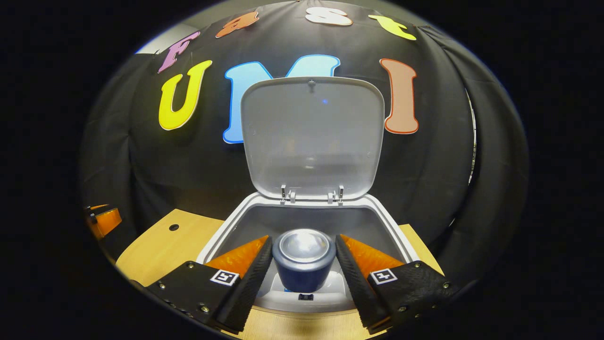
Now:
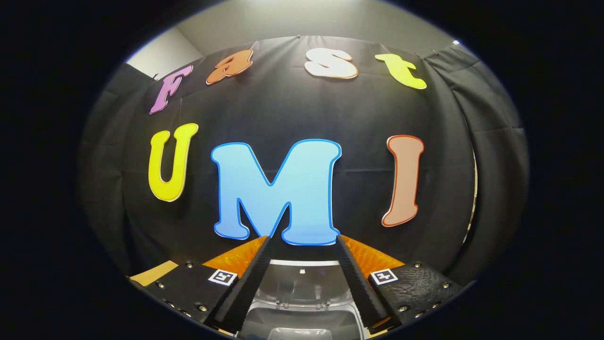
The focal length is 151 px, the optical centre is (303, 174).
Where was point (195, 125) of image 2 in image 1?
[209, 61]
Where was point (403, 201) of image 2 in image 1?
[402, 111]
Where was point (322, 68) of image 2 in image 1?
[320, 18]
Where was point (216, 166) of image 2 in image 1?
[229, 82]
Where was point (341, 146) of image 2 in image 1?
[339, 59]
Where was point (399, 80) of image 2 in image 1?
[390, 32]
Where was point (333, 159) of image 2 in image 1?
[333, 66]
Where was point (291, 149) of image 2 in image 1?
[297, 61]
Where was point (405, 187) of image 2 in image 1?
[401, 99]
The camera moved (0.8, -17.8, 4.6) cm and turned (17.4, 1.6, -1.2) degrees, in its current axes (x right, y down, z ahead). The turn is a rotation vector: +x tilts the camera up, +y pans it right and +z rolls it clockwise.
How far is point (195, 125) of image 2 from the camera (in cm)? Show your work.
Same point in image 1: (209, 61)
Lens distortion: too large to triangulate
Depth: about 36.6 cm
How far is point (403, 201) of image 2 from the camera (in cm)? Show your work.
Same point in image 1: (402, 111)
Lens distortion: too large to triangulate
Depth: about 34.4 cm
